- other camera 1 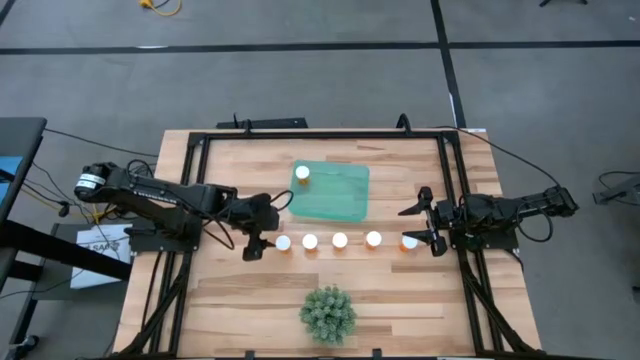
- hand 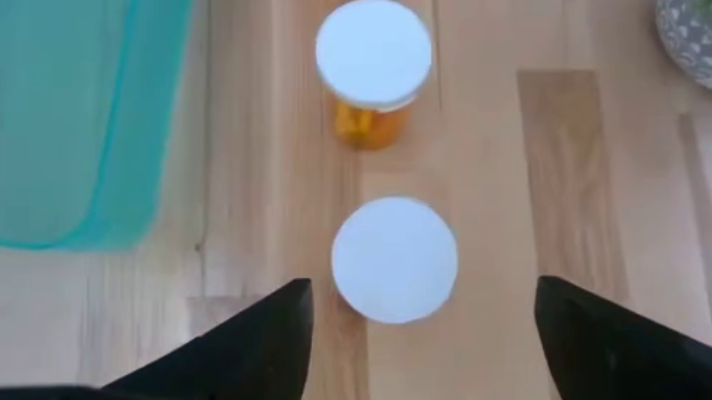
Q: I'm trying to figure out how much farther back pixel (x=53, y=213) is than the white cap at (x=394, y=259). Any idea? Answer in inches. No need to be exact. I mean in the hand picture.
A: 3 inches.
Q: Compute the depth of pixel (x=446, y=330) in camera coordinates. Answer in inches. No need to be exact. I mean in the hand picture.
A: 9 inches, roughly.
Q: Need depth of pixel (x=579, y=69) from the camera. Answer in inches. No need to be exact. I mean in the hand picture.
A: Depth: 10 inches.
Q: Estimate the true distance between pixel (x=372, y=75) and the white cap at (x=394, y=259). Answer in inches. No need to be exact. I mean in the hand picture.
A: Somewhere around 3 inches.
